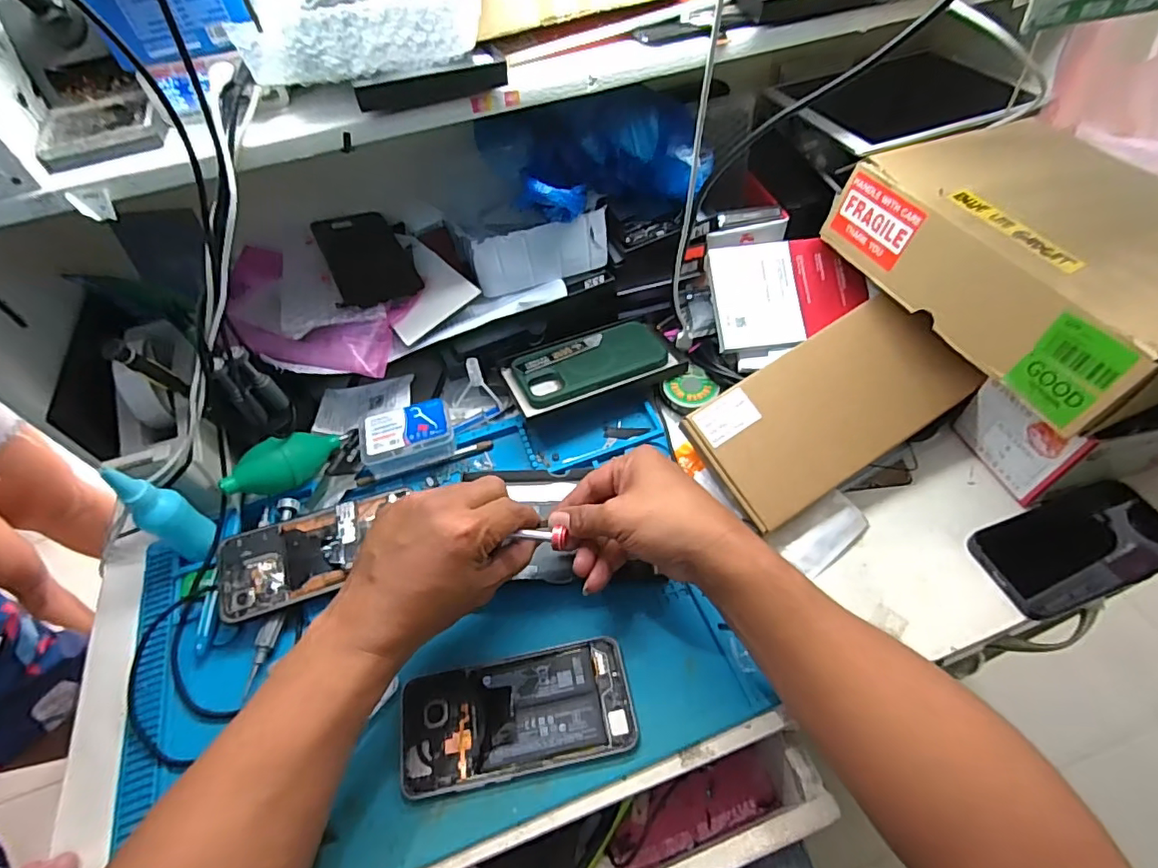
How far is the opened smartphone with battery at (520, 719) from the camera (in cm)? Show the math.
Opposite edges: (400, 742), (630, 693)
Physical size ~ 16.7 cm
Size in pixels = sqrt((630 - 400)**2 + (742 - 693)**2) = 235 px
Focal length ~ 550 px
Distance from the camera = focal length * physical size / size in pixels = 550 * 16.7 / 235 = 39.1 cm
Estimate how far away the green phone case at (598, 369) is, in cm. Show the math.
Opposite edges: (519, 385), (660, 337)
Physical size ~ 15.2 cm
Size in pixels = sqrt((660 - 519)**2 + (385 - 337)**2) = 149 px
Distance from the camera = focal length * physical size / size in pixels = 550 * 15.2 / 149 = 56.1 cm
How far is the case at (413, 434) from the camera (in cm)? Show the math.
Opposite edges: (360, 450), (451, 428)
Physical size ~ 8.9 cm
Size in pixels = sqrt((451 - 360)**2 + (450 - 428)**2) = 94 px
Distance from the camera = focal length * physical size / size in pixels = 550 * 8.9 / 94 = 52.1 cm
